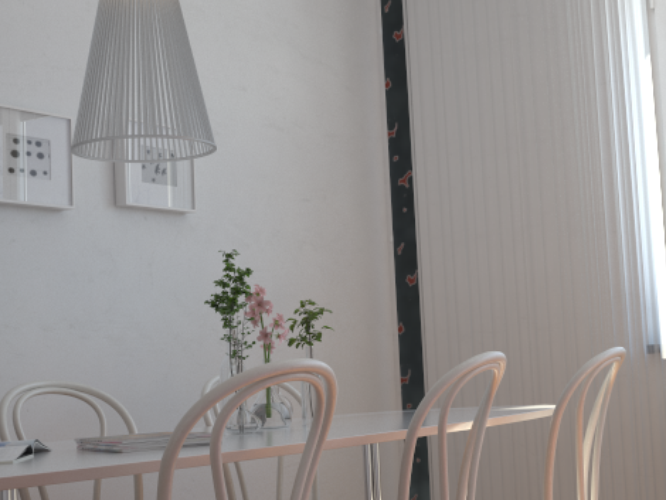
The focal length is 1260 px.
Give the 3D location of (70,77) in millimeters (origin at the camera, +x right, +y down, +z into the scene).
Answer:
(-774, -513, 3823)

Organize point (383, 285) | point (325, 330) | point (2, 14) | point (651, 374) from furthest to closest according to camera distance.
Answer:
point (383, 285) > point (325, 330) > point (651, 374) > point (2, 14)

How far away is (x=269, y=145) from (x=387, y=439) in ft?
7.24

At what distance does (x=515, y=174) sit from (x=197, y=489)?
1.64 meters

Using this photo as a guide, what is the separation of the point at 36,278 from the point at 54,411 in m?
0.38

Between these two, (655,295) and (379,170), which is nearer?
(655,295)

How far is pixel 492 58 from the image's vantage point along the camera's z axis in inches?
187

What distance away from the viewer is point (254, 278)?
14.5ft

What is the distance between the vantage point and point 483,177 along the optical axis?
4747 millimetres

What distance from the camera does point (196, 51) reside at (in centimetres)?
428

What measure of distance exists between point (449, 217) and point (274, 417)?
1.99 metres

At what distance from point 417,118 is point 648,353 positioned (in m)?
1.33

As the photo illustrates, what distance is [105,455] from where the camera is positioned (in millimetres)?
2248

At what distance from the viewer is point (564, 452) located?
4497mm

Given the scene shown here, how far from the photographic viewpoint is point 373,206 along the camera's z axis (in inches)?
198

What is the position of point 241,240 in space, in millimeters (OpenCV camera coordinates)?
(-311, -34, 4372)

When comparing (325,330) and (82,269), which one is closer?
(82,269)

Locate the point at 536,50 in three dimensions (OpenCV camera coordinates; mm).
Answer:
(757, -745, 4638)

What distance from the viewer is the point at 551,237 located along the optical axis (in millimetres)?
4574

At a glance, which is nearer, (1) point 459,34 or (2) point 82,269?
(2) point 82,269

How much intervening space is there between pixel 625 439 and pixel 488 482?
0.60m

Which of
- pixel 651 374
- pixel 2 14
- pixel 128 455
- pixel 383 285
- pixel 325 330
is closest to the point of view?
pixel 128 455

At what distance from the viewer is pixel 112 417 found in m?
3.82
